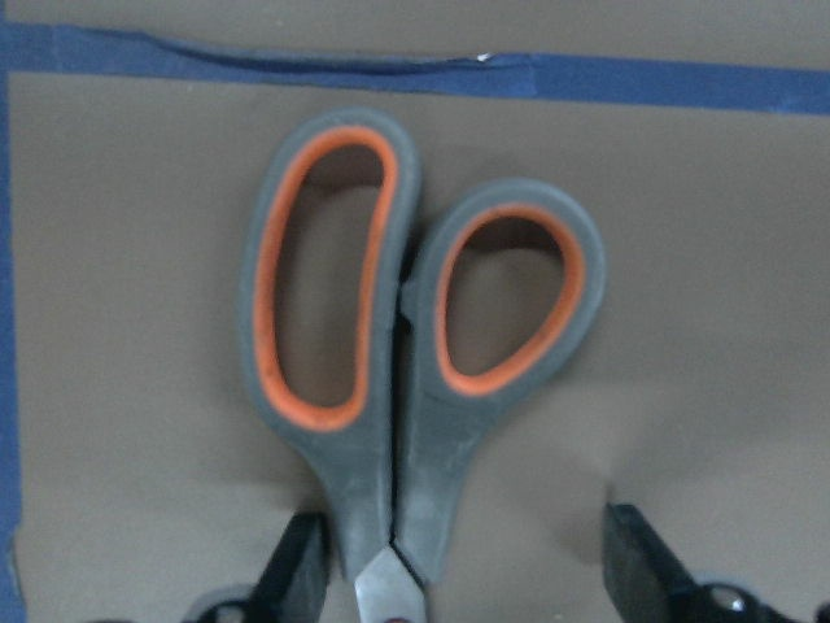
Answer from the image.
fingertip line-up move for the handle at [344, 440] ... Left 2.8 centimeters; up 3.2 centimeters
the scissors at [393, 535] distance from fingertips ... 2.5 centimeters
